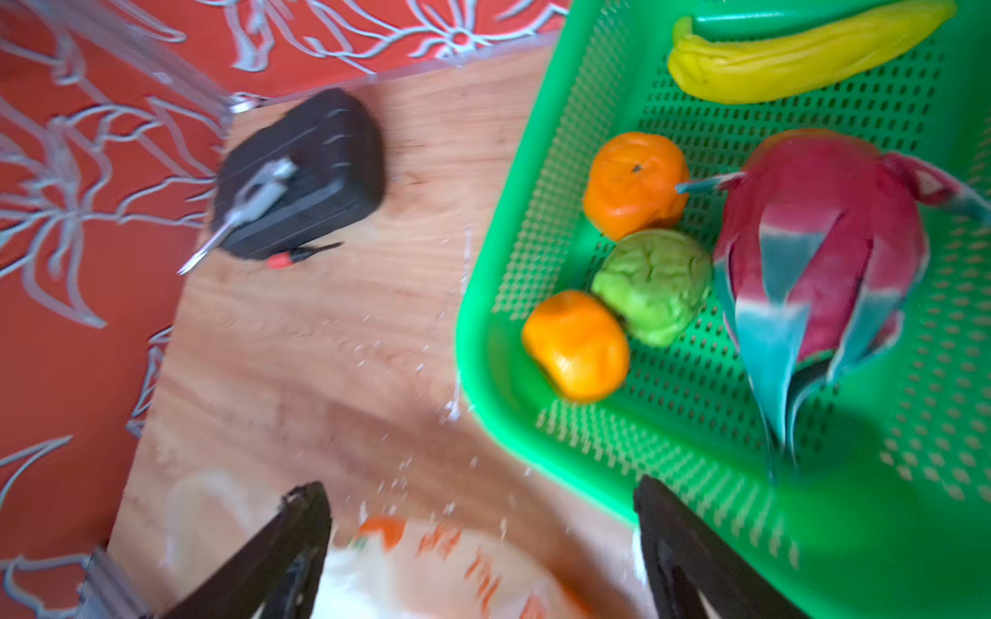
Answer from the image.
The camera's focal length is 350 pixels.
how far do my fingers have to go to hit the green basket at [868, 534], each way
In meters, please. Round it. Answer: 0.18 m to the right; 0.08 m down; 0.03 m forward
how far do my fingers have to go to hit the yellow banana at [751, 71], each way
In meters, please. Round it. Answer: 0.19 m to the right; 0.11 m up; 0.22 m forward
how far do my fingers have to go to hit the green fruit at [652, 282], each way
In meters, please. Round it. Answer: 0.10 m to the right; 0.00 m up; 0.13 m forward
